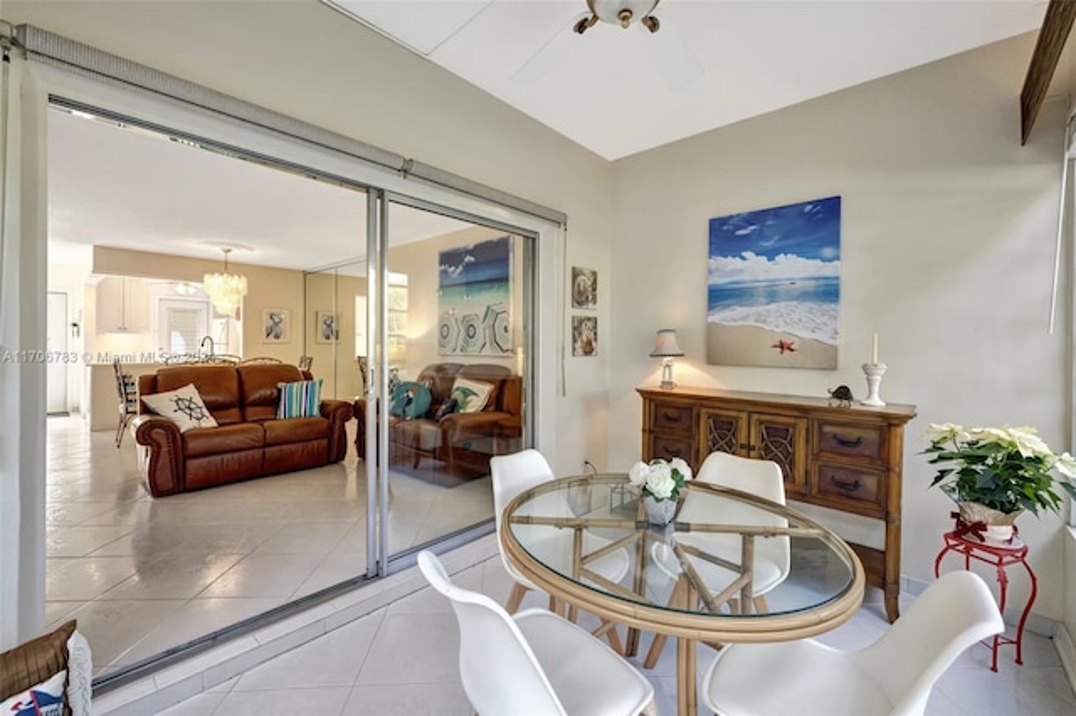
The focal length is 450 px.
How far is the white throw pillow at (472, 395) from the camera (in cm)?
336.9
